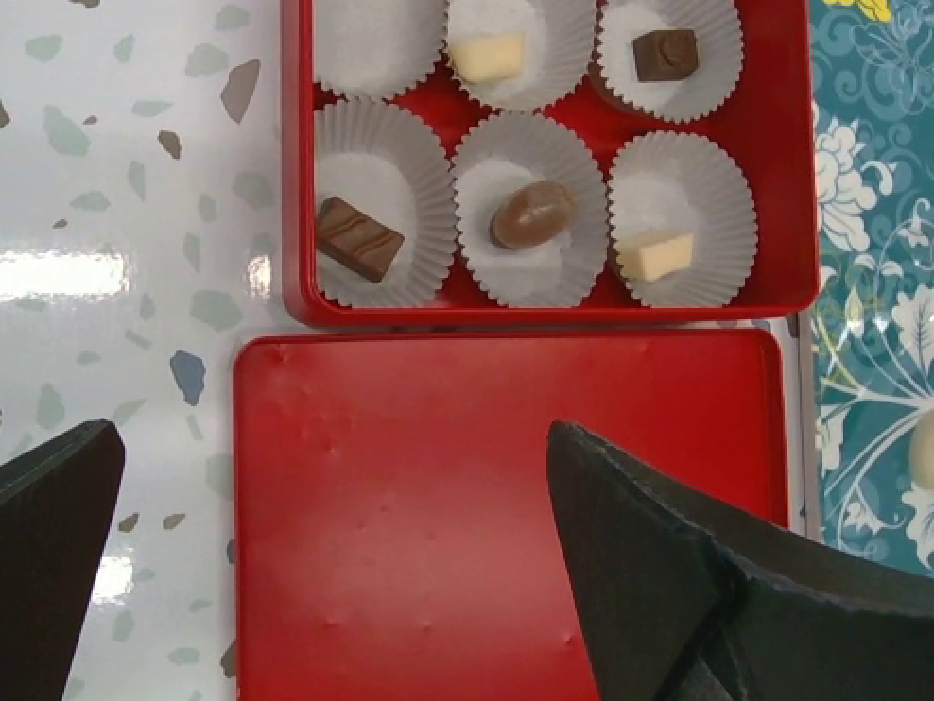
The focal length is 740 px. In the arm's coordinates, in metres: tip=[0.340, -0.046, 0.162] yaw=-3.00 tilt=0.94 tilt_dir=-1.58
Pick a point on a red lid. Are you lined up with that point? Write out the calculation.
Red lid: at (407, 624)
Where the gripper would land if lowered vertically: (271, 405)
Gap right in the picture: about 0.056 m
Gap up in the picture: about -0.090 m
Picture right, in the arm's axes = (cos(yaw), sin(yaw)) = (cos(-3.00), sin(-3.00)) = (-0.990, -0.141)
Picture up, in the arm's axes = (-sin(yaw), cos(yaw)) = (0.141, -0.990)
Move = gap right * picture right + gap up * picture up = 0.056 * (-0.990, -0.141) + (-0.090) * (0.141, -0.990) = (-0.068, 0.081) m
New position = tip + move = (0.340, -0.046) + (-0.068, 0.081) = (0.272, 0.035) m
Distance to move = sqrt((-0.068)^2 + 0.081^2) = 0.106 m
Lined up (within 0.02 m)? 0.106 >= 0.02, so no
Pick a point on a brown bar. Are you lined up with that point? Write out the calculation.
Brown bar: at (362, 242)
Where the gripper would land if lowered vertically: (271, 405)
Gap right in the picture: about 0.032 m
Gap up in the picture: about 0.064 m
Picture right, in the arm's axes = (cos(yaw), sin(yaw)) = (cos(-3.00), sin(-3.00)) = (-0.990, -0.141)
Picture up, in the arm's axes = (-sin(yaw), cos(yaw)) = (0.141, -0.990)
Move = gap right * picture right + gap up * picture up = 0.032 * (-0.990, -0.141) + 0.064 * (0.141, -0.990) = (-0.023, -0.068) m
New position = tip + move = (0.340, -0.046) + (-0.023, -0.068) = (0.317, -0.114) m
Distance to move = sqrt((-0.023)^2 + (-0.068)^2) = 0.072 m
Lined up (within 0.02 m)? 0.072 >= 0.02, so no
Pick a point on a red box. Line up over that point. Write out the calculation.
Red box: at (764, 123)
Where the gripper would land if lowered vertically: (271, 405)
Gap right in the picture: about 0.200 m
Gap up in the picture: about 0.118 m
Picture right, in the arm's axes = (cos(yaw), sin(yaw)) = (cos(-3.00), sin(-3.00)) = (-0.990, -0.141)
Picture up, in the arm's axes = (-sin(yaw), cos(yaw)) = (0.141, -0.990)
Move = gap right * picture right + gap up * picture up = 0.200 * (-0.990, -0.141) + 0.118 * (0.141, -0.990) = (-0.181, -0.145) m
New position = tip + move = (0.340, -0.046) + (-0.181, -0.145) = (0.159, -0.191) m
Distance to move = sqrt((-0.181)^2 + (-0.145)^2) = 0.232 m
Lined up before moving (within 0.02 m)? 0.232 >= 0.02, so no
